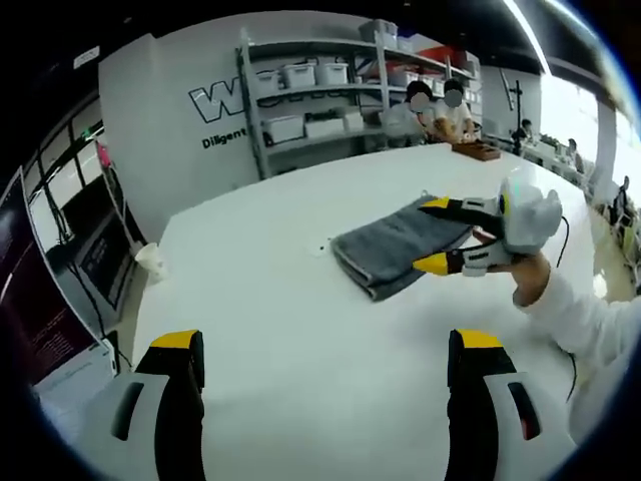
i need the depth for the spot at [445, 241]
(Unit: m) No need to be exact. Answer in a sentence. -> From the lens, the spot at [445, 241] is about 0.4 m away.
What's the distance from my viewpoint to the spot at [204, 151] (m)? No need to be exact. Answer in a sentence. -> The distance between the lens and the spot at [204, 151] is 2.0 m.
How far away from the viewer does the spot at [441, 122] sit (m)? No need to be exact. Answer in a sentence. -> The range from the camera to the spot at [441, 122] is 1.4 m.
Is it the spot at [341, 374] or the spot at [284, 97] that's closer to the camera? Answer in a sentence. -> Checking the spot at [341, 374] against the spot at [284, 97], the one with less depth is the spot at [341, 374].
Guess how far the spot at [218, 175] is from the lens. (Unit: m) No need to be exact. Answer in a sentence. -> The depth at the spot at [218, 175] is 2.3 m.
